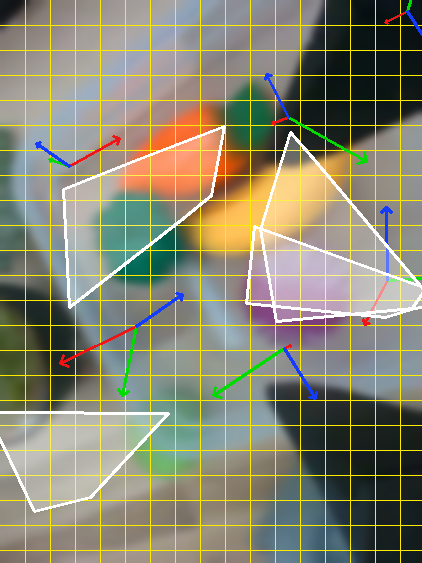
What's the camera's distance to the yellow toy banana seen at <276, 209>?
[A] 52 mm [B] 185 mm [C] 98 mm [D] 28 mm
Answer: B
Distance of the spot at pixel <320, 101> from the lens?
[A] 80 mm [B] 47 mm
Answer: A
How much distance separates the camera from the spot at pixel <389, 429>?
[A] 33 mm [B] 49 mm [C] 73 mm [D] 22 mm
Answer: C
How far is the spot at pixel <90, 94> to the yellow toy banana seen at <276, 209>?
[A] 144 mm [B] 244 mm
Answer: A
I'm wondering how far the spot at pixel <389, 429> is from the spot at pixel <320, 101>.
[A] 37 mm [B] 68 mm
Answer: B
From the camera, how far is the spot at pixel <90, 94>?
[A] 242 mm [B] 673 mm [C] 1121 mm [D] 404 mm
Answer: A
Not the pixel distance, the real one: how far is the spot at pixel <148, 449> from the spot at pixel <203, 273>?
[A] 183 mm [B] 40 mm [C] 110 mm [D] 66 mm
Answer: C
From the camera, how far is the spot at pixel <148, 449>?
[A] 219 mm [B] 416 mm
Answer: A
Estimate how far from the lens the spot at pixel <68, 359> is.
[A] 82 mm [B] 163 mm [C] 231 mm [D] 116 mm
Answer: C
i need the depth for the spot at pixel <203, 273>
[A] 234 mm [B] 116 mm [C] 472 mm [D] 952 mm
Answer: A
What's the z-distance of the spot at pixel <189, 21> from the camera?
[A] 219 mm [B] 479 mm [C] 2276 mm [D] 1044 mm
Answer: A
